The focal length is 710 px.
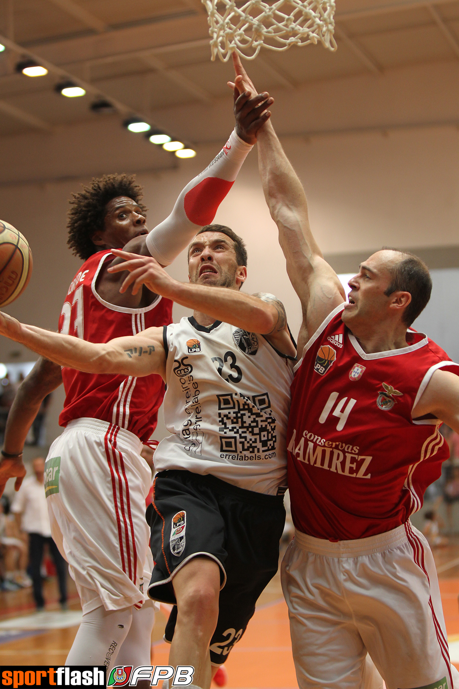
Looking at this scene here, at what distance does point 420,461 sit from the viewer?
2.82 meters

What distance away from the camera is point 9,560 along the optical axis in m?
11.2

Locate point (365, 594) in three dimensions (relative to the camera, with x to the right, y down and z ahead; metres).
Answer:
(0.52, 0.95, 2.70)

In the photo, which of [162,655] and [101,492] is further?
[162,655]

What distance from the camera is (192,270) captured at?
329 cm

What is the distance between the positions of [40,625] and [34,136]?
8.71 meters

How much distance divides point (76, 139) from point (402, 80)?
570cm

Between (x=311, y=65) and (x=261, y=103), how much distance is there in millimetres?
7967

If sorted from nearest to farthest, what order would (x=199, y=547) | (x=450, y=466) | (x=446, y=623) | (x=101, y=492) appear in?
1. (x=199, y=547)
2. (x=101, y=492)
3. (x=446, y=623)
4. (x=450, y=466)

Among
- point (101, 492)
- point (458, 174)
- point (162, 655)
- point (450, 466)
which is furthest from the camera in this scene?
point (450, 466)

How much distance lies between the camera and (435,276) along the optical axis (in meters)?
10.8

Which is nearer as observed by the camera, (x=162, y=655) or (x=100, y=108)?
(x=162, y=655)

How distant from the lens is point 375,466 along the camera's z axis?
108 inches

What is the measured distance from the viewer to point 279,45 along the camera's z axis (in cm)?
1031

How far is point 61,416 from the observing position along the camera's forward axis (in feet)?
11.1

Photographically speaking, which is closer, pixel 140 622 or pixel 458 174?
pixel 140 622

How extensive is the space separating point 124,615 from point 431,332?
9332mm

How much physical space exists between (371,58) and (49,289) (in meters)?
6.44

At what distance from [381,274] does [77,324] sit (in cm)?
147

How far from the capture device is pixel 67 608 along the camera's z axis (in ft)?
29.7

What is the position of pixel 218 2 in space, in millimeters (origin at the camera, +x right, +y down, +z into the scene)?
(-61, -1906, 3947)

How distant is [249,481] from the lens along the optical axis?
279 centimetres

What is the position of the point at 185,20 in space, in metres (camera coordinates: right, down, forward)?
(-0.57, -4.19, 9.16)
